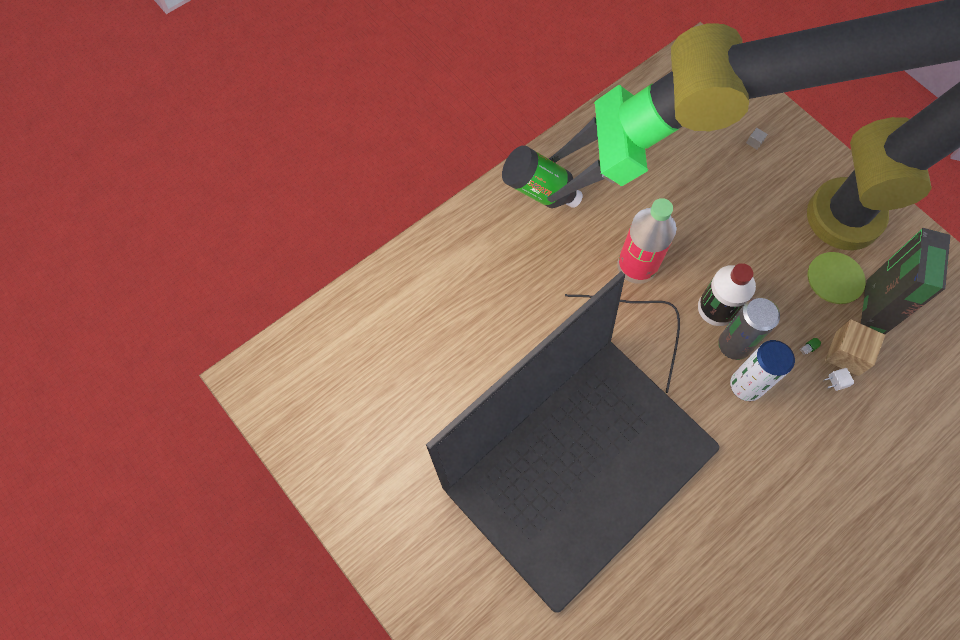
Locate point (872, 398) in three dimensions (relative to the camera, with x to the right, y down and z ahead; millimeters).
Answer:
(607, 121, 1241)

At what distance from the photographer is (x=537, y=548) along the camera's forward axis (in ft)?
3.739

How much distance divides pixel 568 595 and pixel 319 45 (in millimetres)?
2079

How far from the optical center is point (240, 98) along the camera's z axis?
253.9cm

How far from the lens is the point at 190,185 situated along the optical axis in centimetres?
241.7

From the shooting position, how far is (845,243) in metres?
1.316

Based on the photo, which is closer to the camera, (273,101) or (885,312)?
(885,312)

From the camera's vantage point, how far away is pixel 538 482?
1.174 m

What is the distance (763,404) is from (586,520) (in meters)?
0.334

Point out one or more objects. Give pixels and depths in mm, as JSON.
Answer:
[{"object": "block", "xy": [756, 138], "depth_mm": 1393}, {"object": "can", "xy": [762, 370], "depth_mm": 1124}]

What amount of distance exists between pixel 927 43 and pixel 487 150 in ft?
5.316

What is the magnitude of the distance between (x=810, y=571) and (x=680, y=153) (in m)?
0.712

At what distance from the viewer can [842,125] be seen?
99.27 inches

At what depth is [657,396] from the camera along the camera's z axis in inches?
48.28

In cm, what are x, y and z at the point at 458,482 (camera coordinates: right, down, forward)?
(-3.1, 23.8, 117.4)

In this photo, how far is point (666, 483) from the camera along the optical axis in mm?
1176

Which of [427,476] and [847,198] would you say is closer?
[427,476]

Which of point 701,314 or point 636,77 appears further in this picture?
point 636,77
